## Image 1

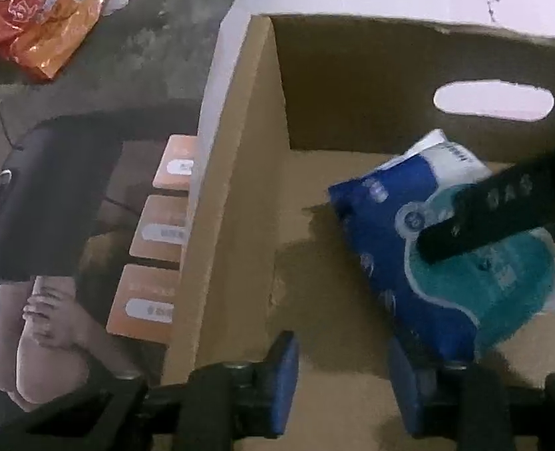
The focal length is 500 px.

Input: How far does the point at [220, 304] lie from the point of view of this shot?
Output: About 19.1 cm
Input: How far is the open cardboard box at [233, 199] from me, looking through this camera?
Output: About 20.5 cm
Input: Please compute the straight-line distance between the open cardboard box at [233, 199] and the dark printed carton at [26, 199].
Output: About 29.7 cm
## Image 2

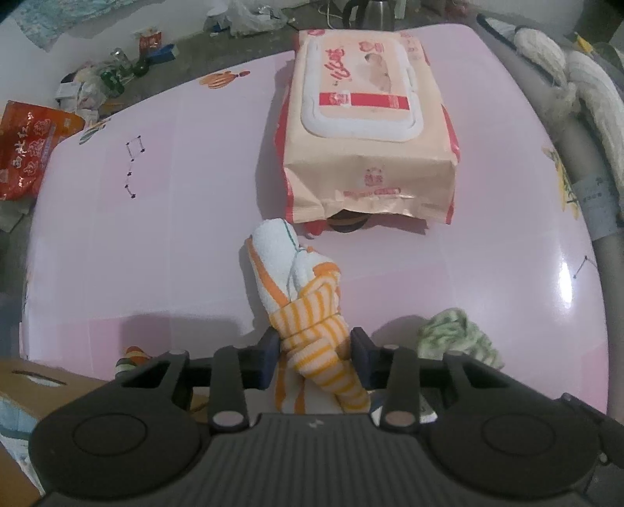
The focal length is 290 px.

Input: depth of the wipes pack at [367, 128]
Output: About 15.9 cm
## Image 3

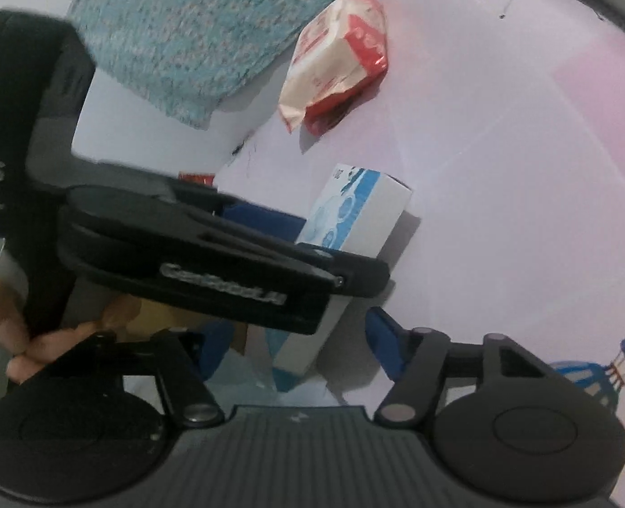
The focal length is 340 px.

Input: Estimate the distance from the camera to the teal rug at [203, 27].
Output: About 120.7 cm
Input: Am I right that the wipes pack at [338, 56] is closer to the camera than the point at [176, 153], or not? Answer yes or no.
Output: Yes
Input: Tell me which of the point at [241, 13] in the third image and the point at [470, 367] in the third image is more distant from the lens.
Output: The point at [241, 13] in the third image
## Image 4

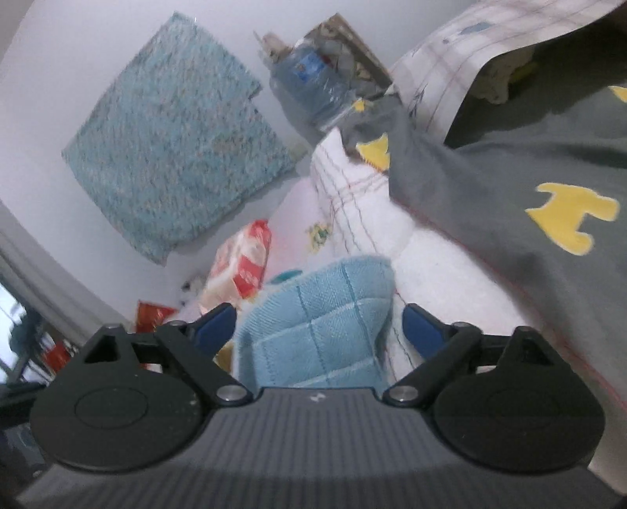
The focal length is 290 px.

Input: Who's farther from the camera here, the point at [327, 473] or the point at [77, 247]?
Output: The point at [77, 247]
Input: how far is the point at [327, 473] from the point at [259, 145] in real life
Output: About 163.8 cm
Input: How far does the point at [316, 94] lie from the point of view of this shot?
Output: About 121.4 cm
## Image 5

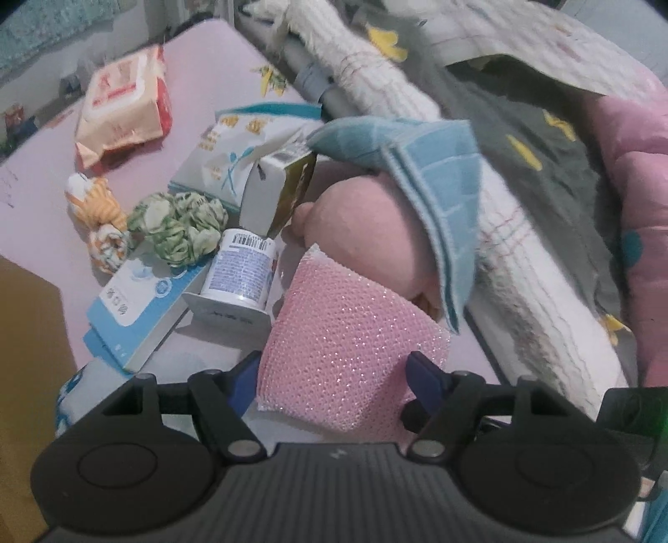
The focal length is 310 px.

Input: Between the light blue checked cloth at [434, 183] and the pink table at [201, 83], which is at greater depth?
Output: The pink table
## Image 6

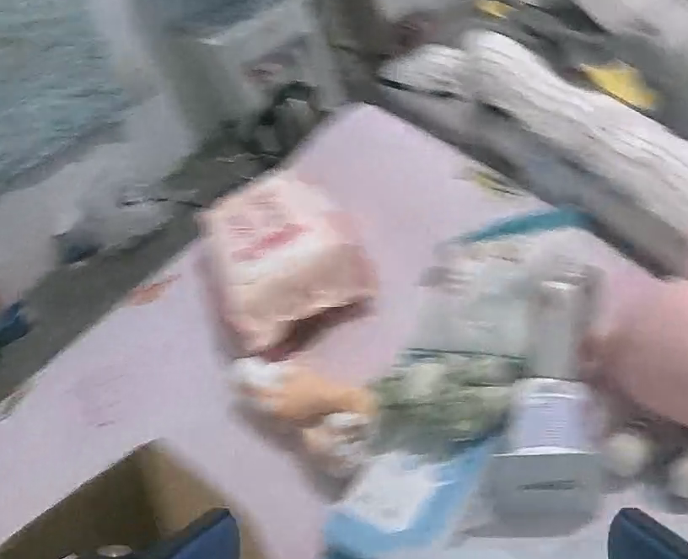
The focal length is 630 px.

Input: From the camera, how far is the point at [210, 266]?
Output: About 60.3 cm
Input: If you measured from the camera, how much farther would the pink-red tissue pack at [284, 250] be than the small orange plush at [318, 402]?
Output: About 9.9 cm
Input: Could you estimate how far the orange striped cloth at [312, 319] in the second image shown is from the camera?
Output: About 13.2 cm
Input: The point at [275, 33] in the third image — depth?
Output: About 123.6 cm
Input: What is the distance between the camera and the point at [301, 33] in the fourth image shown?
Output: About 122.9 cm
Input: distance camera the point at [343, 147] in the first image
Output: About 33.2 cm
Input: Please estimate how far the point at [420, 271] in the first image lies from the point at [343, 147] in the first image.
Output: About 13.2 cm
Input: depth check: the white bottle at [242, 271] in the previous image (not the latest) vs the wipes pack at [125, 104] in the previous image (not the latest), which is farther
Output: The wipes pack
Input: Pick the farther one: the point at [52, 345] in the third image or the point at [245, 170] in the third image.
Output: The point at [245, 170] in the third image
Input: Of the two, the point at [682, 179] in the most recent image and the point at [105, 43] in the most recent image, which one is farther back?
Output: The point at [105, 43] in the most recent image
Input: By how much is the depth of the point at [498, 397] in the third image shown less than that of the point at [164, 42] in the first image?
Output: 109.6 cm
